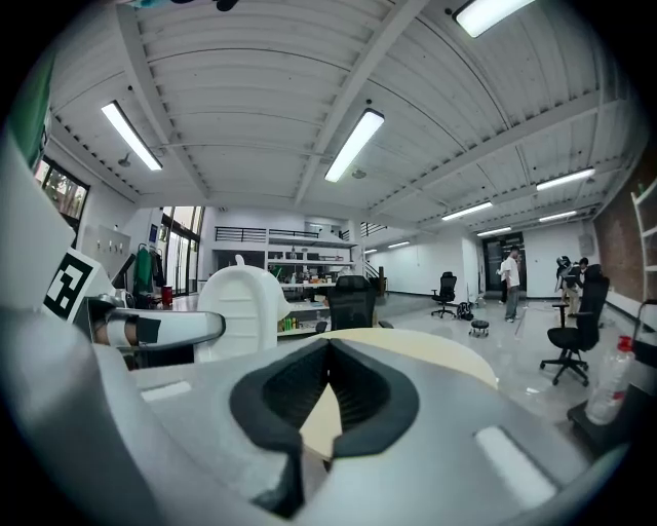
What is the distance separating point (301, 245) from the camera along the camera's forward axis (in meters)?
3.221

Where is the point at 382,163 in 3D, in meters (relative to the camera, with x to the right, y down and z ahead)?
(0.806, -1.548, 2.128)

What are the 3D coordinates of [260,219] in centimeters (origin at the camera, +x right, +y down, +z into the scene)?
(-296.7, -178.4, 599.1)

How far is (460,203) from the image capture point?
3.088 metres

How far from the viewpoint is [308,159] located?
205.0 cm

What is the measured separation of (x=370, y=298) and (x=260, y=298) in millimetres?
1518

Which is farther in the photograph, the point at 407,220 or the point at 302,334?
the point at 407,220

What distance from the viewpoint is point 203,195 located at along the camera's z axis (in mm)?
2316

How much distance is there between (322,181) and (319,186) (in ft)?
0.587

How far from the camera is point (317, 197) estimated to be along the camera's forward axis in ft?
10.732

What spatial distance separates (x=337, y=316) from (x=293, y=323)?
142.0 centimetres

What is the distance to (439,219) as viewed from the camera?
12.614 ft

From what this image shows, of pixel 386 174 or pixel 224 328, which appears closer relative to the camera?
pixel 224 328

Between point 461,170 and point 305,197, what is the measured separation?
9.693 ft

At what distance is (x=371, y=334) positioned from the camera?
99.5cm

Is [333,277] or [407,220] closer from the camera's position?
[333,277]

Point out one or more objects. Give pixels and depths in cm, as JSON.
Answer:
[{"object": "dish", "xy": [241, 307], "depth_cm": 14.4}, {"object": "tabletop", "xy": [440, 353], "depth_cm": 62.0}]

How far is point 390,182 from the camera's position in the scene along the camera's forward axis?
103.16 inches
